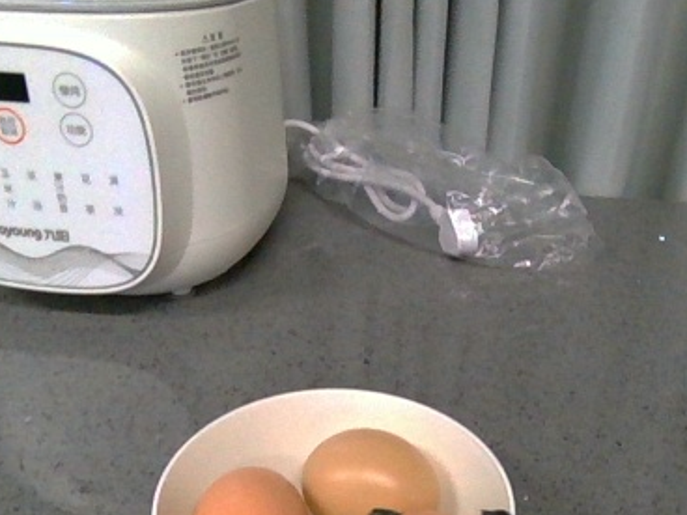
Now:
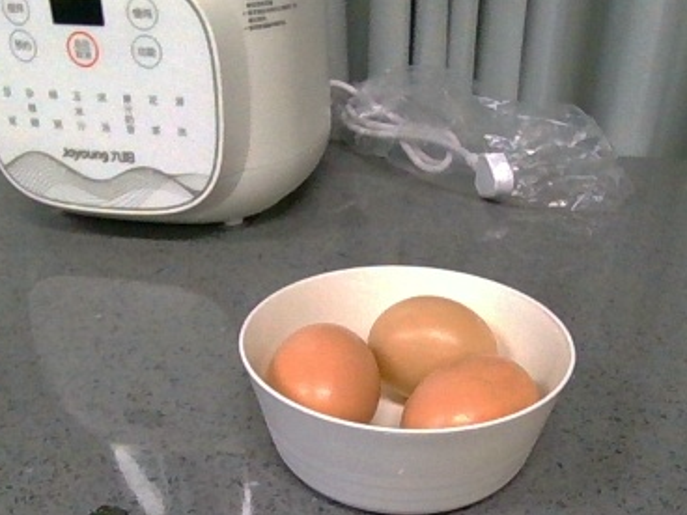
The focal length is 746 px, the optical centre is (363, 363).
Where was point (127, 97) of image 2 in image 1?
[58, 176]
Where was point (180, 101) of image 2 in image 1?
[114, 180]
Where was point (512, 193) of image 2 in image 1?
[476, 253]
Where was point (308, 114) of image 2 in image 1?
[258, 181]
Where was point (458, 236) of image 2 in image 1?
[417, 305]
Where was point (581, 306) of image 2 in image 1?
[540, 400]
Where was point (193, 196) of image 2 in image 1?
[133, 276]
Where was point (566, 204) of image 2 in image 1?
[533, 264]
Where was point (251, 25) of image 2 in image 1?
[189, 97]
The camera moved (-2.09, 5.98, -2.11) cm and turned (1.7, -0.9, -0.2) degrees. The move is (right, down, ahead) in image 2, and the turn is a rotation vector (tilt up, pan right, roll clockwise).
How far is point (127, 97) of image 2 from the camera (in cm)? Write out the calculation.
Same point in image 1: (58, 176)
Lens distortion: small
With the camera's turn undone = (58, 176) rotated by (-1.7, 0.9, 0.2) degrees = (74, 199)
Disparity in y = 199 − 97 = 102 px
Pixels from centre = 199 − 363 = -164 px
Depth = (focal length × move down − pixels from centre × move ahead) / disparity = (746 × 5.98 − (-164) × (-2.11)) / 102 = (4461.08 − 346.04) / 102 = 4115.04 / 102 = 40.3 cm
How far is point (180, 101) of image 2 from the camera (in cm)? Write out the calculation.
Same point in image 1: (114, 180)
Lens distortion: small
With the camera's turn undone = (114, 180) rotated by (-1.7, 0.9, 0.2) degrees = (129, 203)
Disparity in y = 203 − 101 = 102 px
Pixels from centre = 203 − 363 = -160 px
Depth = (focal length × move down − pixels from centre × move ahead) / disparity = (746 × 5.98 − (-160) × (-2.11)) / 102 = (4461.08 − 337.6) / 102 = 4123.48 / 102 = 40.4 cm
